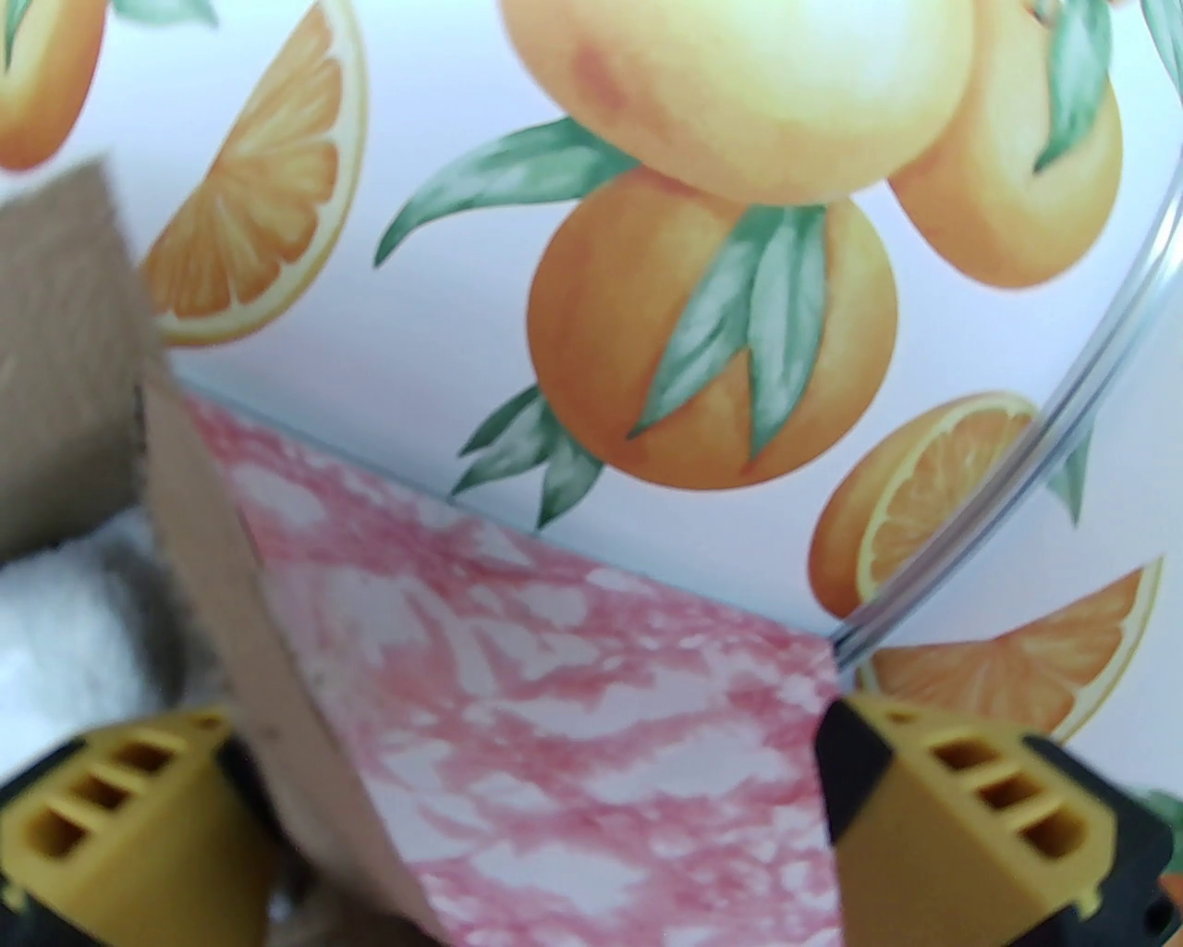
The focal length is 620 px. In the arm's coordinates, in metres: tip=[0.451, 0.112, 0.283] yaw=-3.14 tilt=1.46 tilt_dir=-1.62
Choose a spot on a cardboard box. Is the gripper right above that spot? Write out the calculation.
Cardboard box: pixel (528, 738)
Spot straight below the gripper: (357, 926)
Gap right in the picture ≈ 0.091 m
Gap up in the picture ≈ 0.152 m
Picture right, in the arm's axes = (cos(yaw), sin(yaw)) = (cos(-3.14), sin(-3.14)) = (-1.000, -0.002)
Picture up, in the arm's axes = (-sin(yaw), cos(yaw)) = (0.002, -1.000)
Move = gap right × picture right + gap up × picture up = 0.091 × (-1.000, -0.002) + 0.152 × (0.002, -1.000) = (-0.091, -0.152) m
Target = tip + move = (0.451, 0.112) + (-0.091, -0.152) = (0.360, -0.040) m
Distance to move = √((-0.091)² + (-0.152)²) = 0.177 m
Lined up (within 0.02 m)? 0.177 ≥ 0.02, so no
